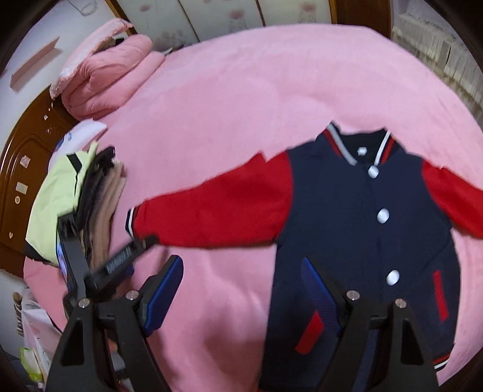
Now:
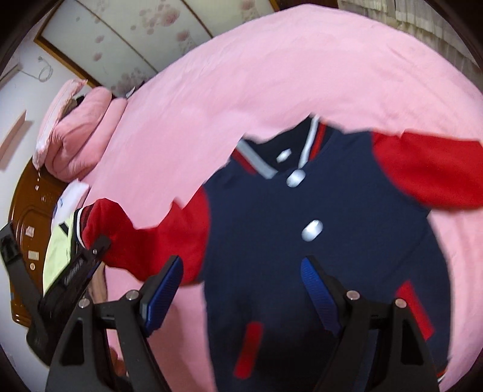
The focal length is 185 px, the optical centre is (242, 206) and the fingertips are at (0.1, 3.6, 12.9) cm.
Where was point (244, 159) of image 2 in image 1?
[333, 141]
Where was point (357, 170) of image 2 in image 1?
[412, 181]
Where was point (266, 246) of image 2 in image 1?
[348, 220]
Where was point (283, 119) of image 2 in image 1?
[357, 121]
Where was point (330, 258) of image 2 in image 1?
[392, 241]
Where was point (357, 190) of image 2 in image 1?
[411, 196]
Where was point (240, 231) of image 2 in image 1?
[326, 202]
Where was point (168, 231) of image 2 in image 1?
[247, 182]
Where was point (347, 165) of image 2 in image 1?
[406, 176]
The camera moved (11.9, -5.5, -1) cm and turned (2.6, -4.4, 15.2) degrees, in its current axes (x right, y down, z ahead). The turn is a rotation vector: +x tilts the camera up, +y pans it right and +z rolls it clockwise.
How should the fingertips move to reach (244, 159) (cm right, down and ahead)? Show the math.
In image 1: (333, 141)
Lens distortion: too large to triangulate
Depth ≈ 24.7 cm
Right of the camera ≈ 0.2 cm
Down from the camera ≈ -6.5 cm
Offset = (right, down, depth) − fingertips = (0.2, -6.5, 24.7) − (0.1, 3.6, 12.9) = (0.1, -10.1, 11.8) cm
Between the fingers? no
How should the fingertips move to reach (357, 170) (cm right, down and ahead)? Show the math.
In image 1: (412, 181)
Lens distortion: too large to triangulate
Depth ≈ 18.1 cm
Right of the camera ≈ 13.3 cm
Down from the camera ≈ -4.2 cm
Offset = (right, down, depth) − fingertips = (13.3, -4.2, 18.1) − (0.1, 3.6, 12.9) = (13.2, -7.8, 5.2) cm
Between the fingers? no
